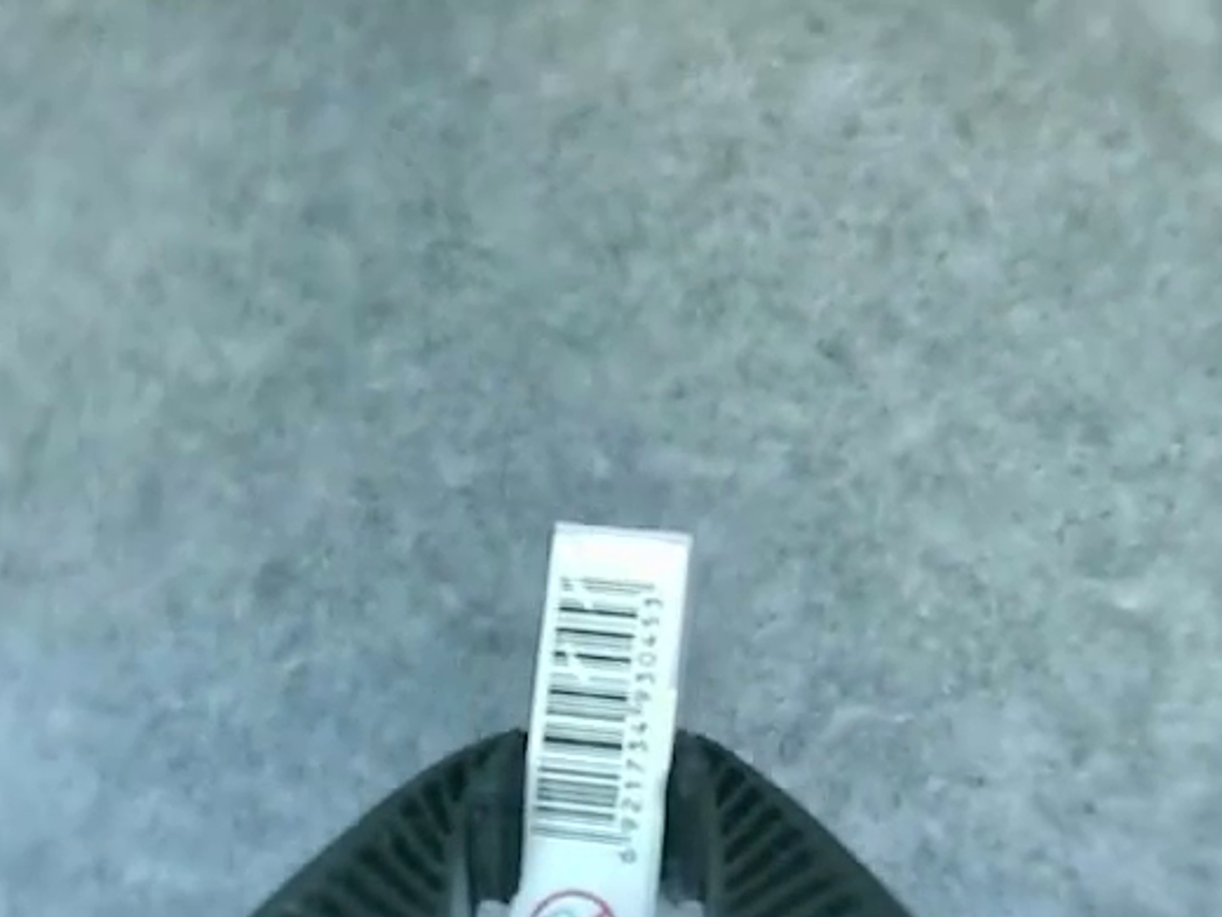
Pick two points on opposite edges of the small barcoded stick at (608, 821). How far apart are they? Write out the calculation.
Physical size ~ 1.6 cm
Edges: (523, 813), (661, 826)
Apparent size = sqrt((661 - 523)**2 + (826 - 813)**2) = 139 px
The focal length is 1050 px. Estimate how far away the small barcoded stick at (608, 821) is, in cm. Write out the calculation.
Depth = focal length * physical size / apparent size = 1050 * 1.6 / 139 = 12.1 cm
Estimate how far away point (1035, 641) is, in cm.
14.7
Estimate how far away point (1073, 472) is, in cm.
14.9
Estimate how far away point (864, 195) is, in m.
0.160
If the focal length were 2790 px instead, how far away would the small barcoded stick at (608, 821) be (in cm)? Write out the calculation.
Depth = focal length * physical size / apparent size = 2790 * 1.6 / 139 = 32.1 cm
